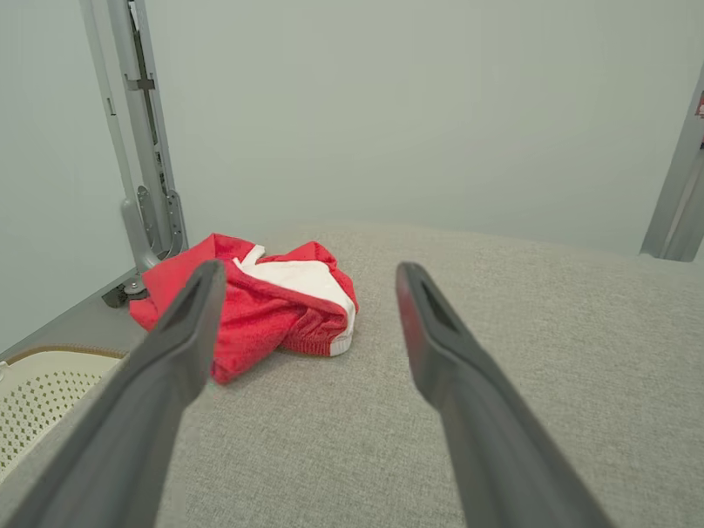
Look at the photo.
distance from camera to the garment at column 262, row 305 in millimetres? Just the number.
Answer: 310
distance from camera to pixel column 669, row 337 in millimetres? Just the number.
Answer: 347
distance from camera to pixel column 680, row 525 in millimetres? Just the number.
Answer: 227
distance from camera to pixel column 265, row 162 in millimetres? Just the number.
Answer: 898
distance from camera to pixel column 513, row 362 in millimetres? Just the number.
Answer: 319
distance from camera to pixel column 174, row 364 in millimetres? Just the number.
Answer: 74
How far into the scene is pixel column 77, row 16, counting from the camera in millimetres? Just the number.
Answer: 708
